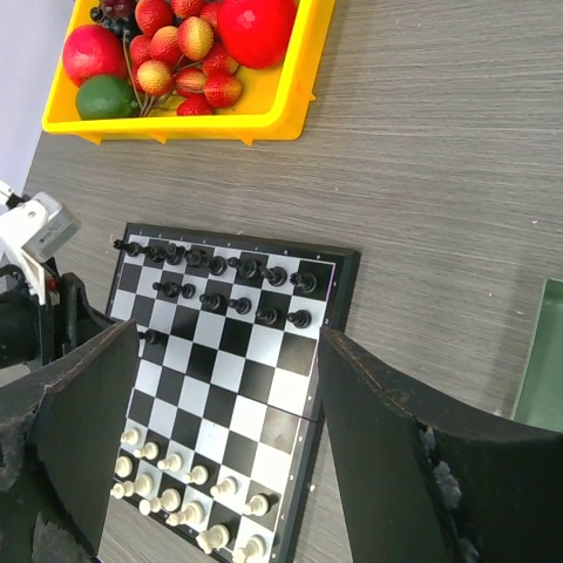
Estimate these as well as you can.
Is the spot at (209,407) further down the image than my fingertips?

Yes

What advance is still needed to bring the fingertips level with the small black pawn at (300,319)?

~13.6 cm

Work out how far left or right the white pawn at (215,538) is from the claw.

Left 1.3 cm

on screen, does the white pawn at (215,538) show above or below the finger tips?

Below

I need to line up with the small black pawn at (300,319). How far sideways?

Right 5.7 cm

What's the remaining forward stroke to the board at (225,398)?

~10.2 cm

